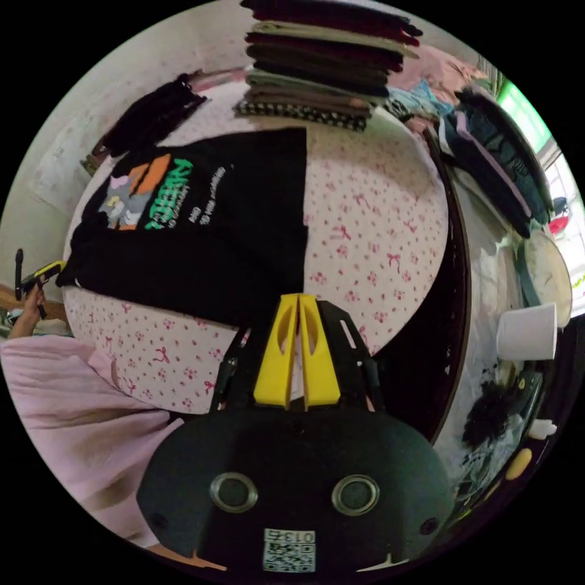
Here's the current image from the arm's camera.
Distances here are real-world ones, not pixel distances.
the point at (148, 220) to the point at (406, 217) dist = 505 mm
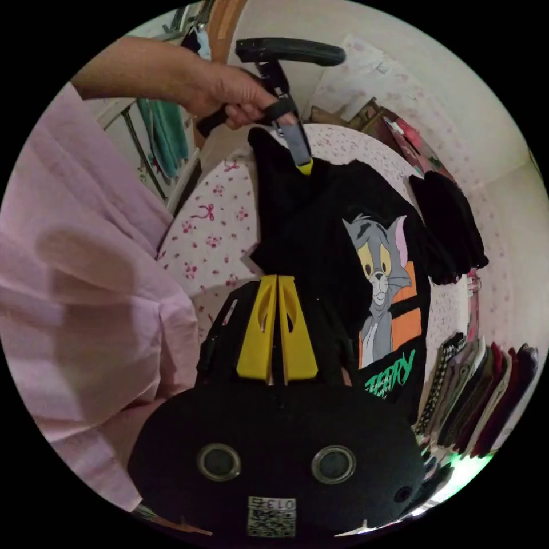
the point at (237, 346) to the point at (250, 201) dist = 212 mm
